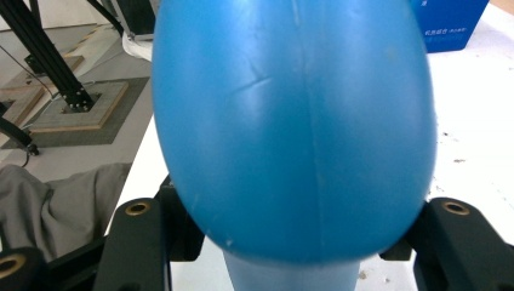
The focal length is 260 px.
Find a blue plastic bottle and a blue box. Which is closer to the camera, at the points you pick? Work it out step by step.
Blue plastic bottle: pixel (295, 117), depth ~ 4.8 cm
Blue box: pixel (449, 17), depth ~ 30.2 cm
Compare the depths: 4.8 < 30.2
Closer: blue plastic bottle
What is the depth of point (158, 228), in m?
0.065
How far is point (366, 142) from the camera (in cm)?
5.1
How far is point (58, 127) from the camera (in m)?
1.362
